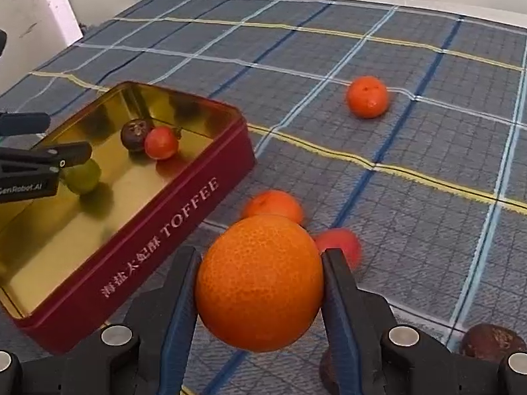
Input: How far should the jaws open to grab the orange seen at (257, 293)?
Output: 3.4 cm.
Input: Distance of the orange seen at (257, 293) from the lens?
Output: 9.9 cm.
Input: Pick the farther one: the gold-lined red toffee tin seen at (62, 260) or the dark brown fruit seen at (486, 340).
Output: The gold-lined red toffee tin.
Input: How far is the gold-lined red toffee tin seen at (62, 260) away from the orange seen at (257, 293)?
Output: 26.7 cm.
